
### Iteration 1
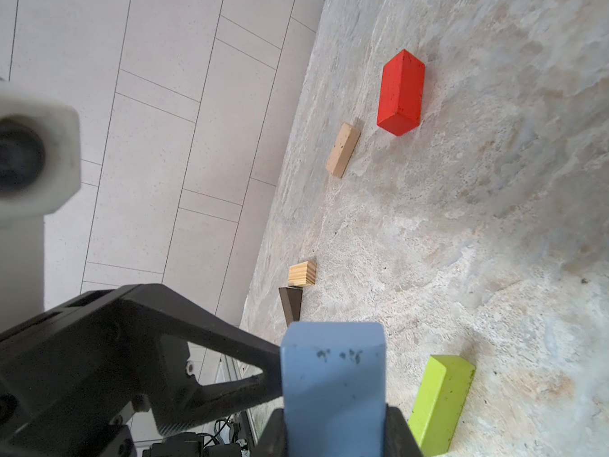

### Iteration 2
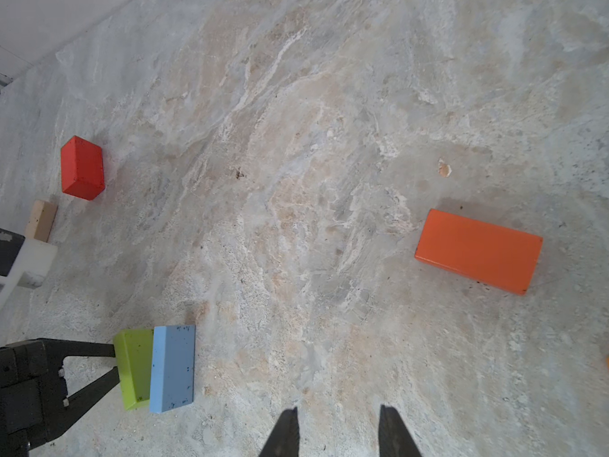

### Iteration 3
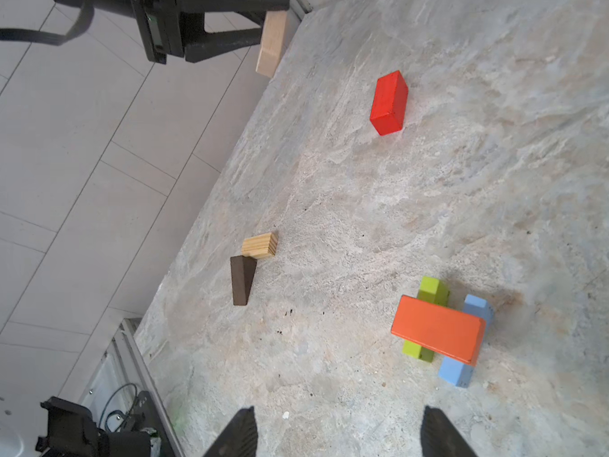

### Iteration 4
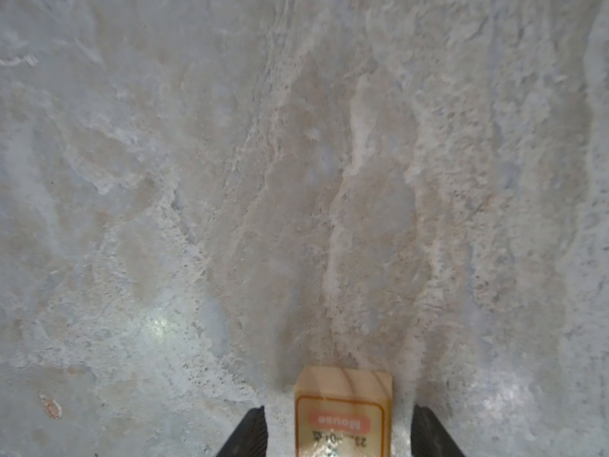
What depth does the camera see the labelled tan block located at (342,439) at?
8.4 centimeters
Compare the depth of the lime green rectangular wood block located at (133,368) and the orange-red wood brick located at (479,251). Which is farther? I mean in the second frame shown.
the lime green rectangular wood block
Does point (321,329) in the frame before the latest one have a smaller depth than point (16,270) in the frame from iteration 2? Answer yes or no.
no
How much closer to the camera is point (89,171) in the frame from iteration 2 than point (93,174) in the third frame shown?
19.8 centimeters
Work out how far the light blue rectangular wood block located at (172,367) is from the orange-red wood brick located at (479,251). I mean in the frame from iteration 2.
23.7 centimeters
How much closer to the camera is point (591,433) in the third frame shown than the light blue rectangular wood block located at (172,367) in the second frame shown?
9.1 centimeters
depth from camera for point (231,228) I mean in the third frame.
52.9 centimeters
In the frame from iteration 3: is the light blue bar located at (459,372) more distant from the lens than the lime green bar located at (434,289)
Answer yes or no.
no
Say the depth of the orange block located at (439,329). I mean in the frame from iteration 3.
19.8 centimeters
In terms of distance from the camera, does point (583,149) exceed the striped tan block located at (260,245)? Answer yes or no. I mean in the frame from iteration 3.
no
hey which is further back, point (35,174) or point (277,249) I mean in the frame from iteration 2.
point (35,174)
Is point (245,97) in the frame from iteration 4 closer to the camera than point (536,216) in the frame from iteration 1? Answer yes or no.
yes
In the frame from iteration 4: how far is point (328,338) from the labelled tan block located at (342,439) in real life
2.8 centimeters
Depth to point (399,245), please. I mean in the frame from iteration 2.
19.6 centimeters
